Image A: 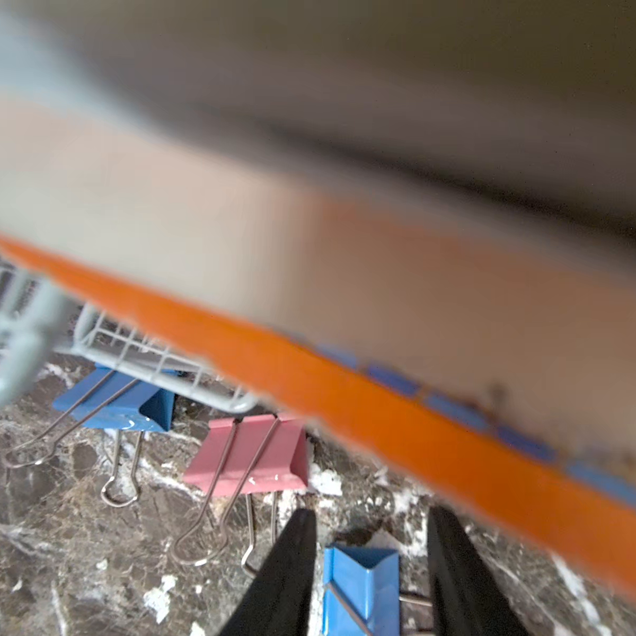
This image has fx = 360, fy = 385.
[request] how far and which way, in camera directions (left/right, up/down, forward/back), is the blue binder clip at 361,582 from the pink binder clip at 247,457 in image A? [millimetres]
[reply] Right 51 millimeters, down 48 millimeters, back 8 millimeters
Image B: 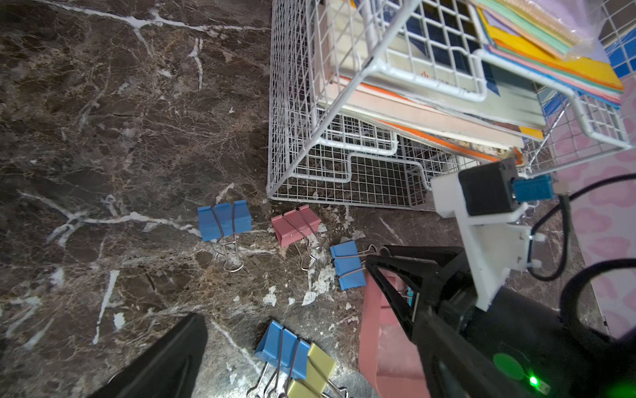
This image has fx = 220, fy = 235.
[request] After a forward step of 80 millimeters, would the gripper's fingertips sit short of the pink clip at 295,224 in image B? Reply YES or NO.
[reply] YES
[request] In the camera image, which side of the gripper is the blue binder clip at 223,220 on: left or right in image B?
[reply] Left
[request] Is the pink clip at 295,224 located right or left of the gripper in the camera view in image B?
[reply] Left
